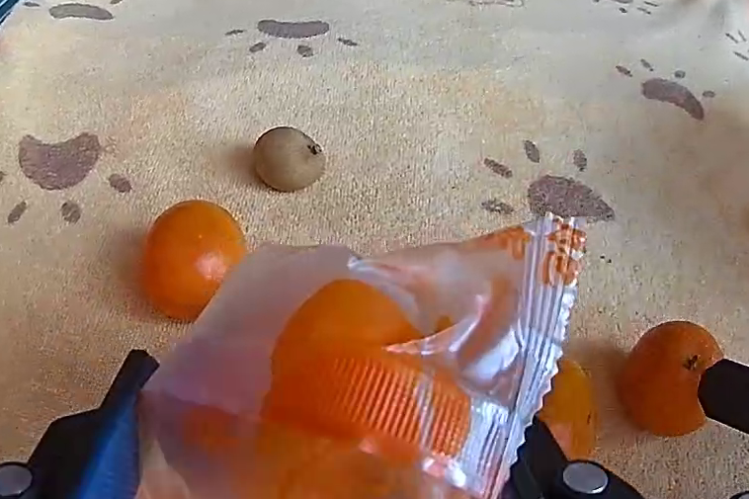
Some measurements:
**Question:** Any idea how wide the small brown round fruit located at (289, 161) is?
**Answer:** 29 millimeters

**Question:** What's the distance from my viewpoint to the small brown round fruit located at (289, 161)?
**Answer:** 244 millimeters

